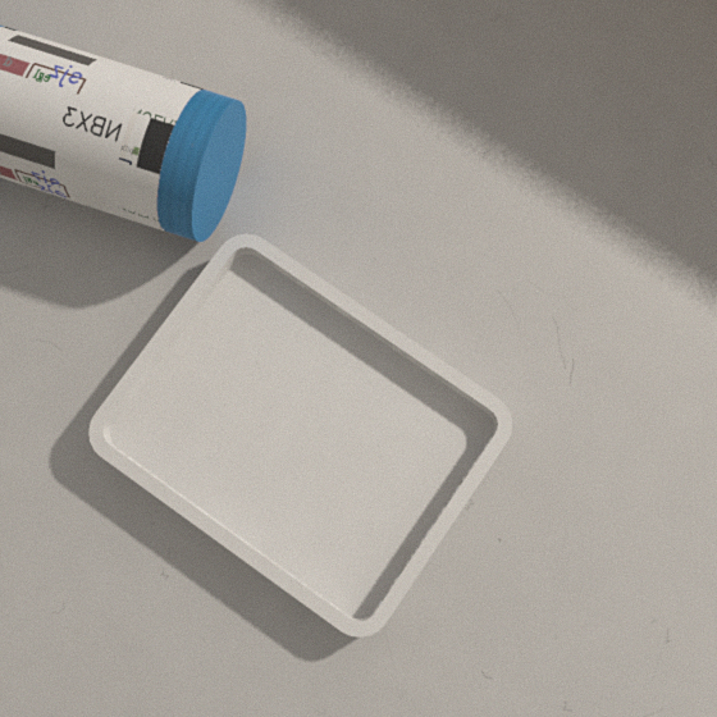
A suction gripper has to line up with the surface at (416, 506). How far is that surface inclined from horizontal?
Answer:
About 0°.
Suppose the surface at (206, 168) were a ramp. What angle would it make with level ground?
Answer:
About 89°.
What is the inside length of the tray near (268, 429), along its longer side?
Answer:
About 13.6 cm.
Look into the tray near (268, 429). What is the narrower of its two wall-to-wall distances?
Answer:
About 10.3 cm.
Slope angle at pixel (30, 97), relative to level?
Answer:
About 9°.
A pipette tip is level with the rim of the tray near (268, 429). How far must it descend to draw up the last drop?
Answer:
About 1.0 cm.
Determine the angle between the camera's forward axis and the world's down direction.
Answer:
About 10°.
